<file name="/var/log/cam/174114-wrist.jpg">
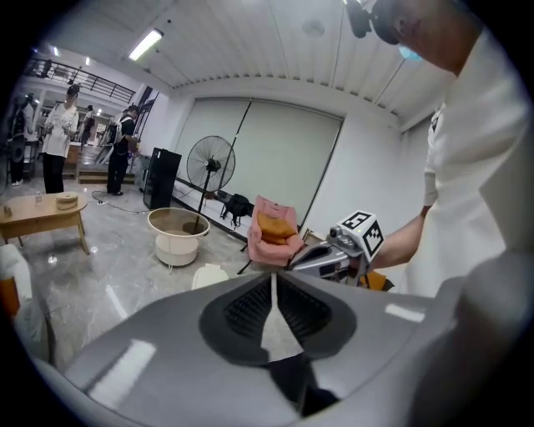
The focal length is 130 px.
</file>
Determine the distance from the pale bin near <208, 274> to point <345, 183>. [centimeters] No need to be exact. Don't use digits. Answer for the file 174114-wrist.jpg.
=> one hundred ninety-two centimetres
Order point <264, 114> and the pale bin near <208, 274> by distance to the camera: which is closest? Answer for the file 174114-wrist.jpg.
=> the pale bin near <208, 274>
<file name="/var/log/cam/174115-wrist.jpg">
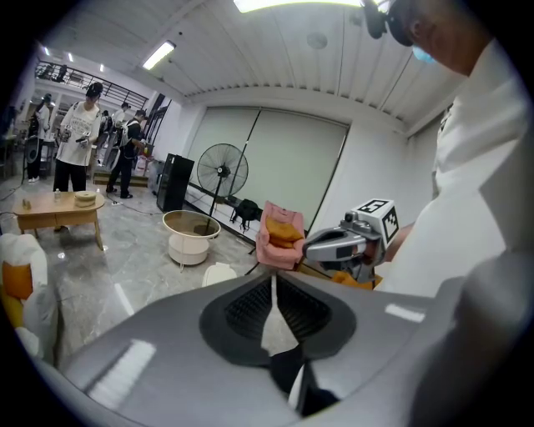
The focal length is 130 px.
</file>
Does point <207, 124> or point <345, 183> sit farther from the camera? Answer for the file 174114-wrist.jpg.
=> point <207, 124>
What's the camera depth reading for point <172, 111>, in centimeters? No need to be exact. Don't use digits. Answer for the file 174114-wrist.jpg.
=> two hundred thirty-seven centimetres
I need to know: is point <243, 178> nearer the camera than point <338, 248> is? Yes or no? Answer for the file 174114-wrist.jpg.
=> no
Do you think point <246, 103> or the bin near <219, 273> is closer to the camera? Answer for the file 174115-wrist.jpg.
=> the bin near <219, 273>
